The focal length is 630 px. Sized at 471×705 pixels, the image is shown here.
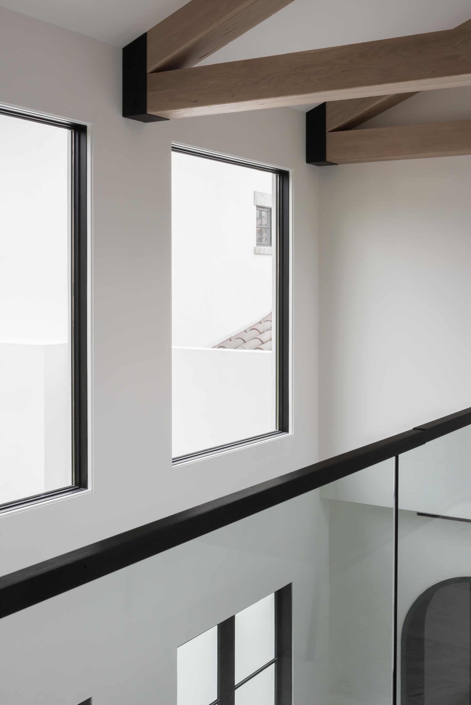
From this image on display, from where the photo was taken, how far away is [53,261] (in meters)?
3.25

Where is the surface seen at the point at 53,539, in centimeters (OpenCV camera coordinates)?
(-91, 94, 315)

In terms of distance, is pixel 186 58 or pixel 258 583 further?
pixel 186 58

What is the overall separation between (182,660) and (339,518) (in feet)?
2.00

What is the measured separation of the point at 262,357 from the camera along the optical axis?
480 centimetres

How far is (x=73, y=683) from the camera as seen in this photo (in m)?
0.90

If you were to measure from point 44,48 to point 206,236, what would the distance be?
61.1 inches

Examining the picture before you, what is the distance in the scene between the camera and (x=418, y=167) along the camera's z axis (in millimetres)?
4641

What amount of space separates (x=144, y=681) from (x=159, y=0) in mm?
3086

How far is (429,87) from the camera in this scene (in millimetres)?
2871

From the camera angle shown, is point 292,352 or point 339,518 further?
point 292,352

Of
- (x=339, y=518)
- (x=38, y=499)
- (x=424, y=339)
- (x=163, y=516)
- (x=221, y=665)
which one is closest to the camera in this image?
(x=221, y=665)

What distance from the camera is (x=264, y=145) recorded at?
4.48 meters

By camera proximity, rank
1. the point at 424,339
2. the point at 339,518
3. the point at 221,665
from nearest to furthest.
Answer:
the point at 221,665 < the point at 339,518 < the point at 424,339

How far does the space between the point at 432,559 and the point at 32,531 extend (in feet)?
6.27

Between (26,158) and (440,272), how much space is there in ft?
9.71

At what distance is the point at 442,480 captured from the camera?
215 centimetres

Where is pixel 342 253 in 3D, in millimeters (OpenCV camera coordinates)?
(852, -793, 5016)

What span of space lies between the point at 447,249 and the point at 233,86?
7.28 feet

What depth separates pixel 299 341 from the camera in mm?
4934

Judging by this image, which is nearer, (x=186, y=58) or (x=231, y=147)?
(x=186, y=58)

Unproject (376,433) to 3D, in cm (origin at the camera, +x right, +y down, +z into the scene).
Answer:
(111, 64, 495)

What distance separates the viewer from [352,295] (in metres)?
4.98
